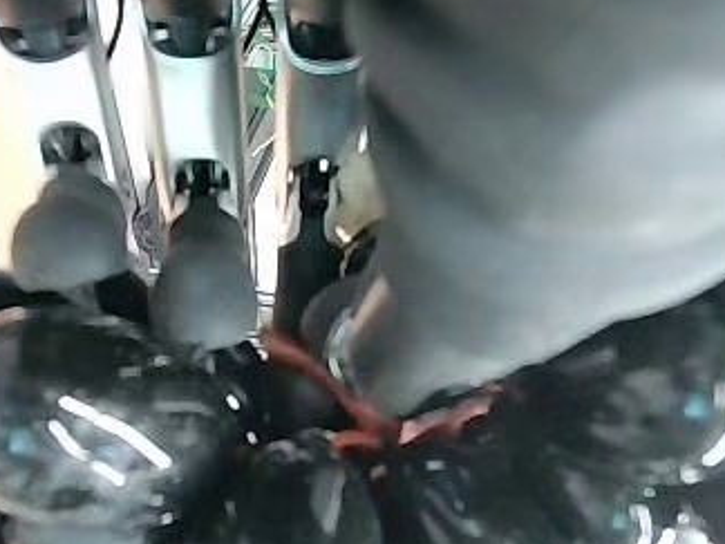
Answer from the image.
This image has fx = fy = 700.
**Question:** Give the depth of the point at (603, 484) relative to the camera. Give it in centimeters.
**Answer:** 7 cm

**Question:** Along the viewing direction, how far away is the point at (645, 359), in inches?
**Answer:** 3 in

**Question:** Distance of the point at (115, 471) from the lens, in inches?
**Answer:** 3 in

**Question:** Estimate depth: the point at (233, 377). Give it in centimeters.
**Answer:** 9 cm

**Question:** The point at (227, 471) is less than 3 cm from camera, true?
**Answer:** No

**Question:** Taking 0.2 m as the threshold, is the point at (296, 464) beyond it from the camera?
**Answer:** No

